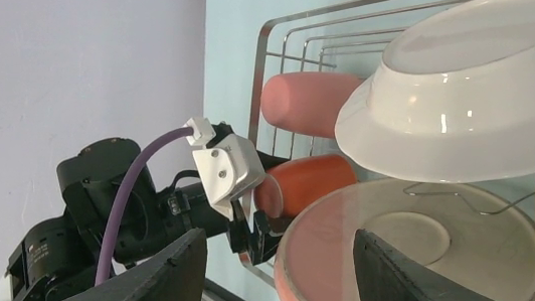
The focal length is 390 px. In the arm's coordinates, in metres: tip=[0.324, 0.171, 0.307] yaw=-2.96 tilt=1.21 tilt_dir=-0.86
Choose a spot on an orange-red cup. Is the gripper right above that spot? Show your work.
Orange-red cup: pixel (309, 184)
Where the gripper would land: (531, 221)
Offset right in the image ≈ -0.170 m
Offset up in the image ≈ 0.035 m
Image right, in the arm's axes = (cos(yaw), sin(yaw)) = (cos(-2.96), sin(-2.96)) = (-0.984, -0.181)
Image up, in the arm's axes = (-sin(yaw), cos(yaw)) = (0.181, -0.984)
Move = offset right · image right + offset up · image up = -0.170 · (-0.984, -0.181) + 0.035 · (0.181, -0.984) = (0.174, -0.004) m
Goal = tip + move = (0.324, 0.171) + (0.174, -0.004) = (0.498, 0.167) m
Distance to move = √(0.174² + (-0.004)²) = 0.174 m
Lined up (within 0.02 m)? 0.174 ≥ 0.02, so no
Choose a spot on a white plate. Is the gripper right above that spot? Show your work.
White plate: pixel (470, 87)
Where the gripper would land: (531, 221)
Offset right in the image ≈ 0.013 m (measured in the arm's xy plane; from this camera angle, the point appears left of the landing spot)
Offset up in the image ≈ 0.075 m
Image right, in the arm's axes = (cos(yaw), sin(yaw)) = (cos(-2.96), sin(-2.96)) = (-0.984, -0.181)
Image up, in the arm's axes = (-sin(yaw), cos(yaw)) = (0.181, -0.984)
Move = offset right · image right + offset up · image up = 0.013 · (-0.984, -0.181) + 0.075 · (0.181, -0.984) = (0.001, -0.076) m
Goal = tip + move = (0.324, 0.171) + (0.001, -0.076) = (0.325, 0.095) m
Distance to move = √(0.001² + (-0.076)²) = 0.076 m
Lined up (within 0.02 m)? 0.076 ≥ 0.02, so no
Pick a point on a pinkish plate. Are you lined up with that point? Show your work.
Pinkish plate: pixel (414, 233)
Where the gripper would land: (531, 221)
Offset right in the image ≈ -0.065 m
Offset up in the image ≈ -0.008 m
Image right, in the arm's axes = (cos(yaw), sin(yaw)) = (cos(-2.96), sin(-2.96)) = (-0.984, -0.181)
Image up, in the arm's axes = (-sin(yaw), cos(yaw)) = (0.181, -0.984)
Move = offset right · image right + offset up · image up = -0.065 · (-0.984, -0.181) + (-0.008) · (0.181, -0.984) = (0.063, 0.020) m
Goal = tip + move = (0.324, 0.171) + (0.063, 0.020) = (0.387, 0.191) m
Distance to move = √(0.063² + 0.020²) = 0.066 m
Lined up (within 0.02 m)? 0.066 ≥ 0.02, so no
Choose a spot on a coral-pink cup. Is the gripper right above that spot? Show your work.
Coral-pink cup: pixel (309, 98)
Where the gripper would land: (531, 221)
Offset right in the image ≈ -0.188 m
Offset up in the image ≈ 0.126 m
Image right, in the arm's axes = (cos(yaw), sin(yaw)) = (cos(-2.96), sin(-2.96)) = (-0.984, -0.181)
Image up, in the arm's axes = (-sin(yaw), cos(yaw)) = (0.181, -0.984)
Move = offset right · image right + offset up · image up = -0.188 · (-0.984, -0.181) + 0.126 · (0.181, -0.984) = (0.208, -0.090) m
Goal = tip + move = (0.324, 0.171) + (0.208, -0.090) = (0.532, 0.081) m
Distance to move = √(0.208² + (-0.090)²) = 0.227 m
Lined up (within 0.02 m)? 0.227 ≥ 0.02, so no
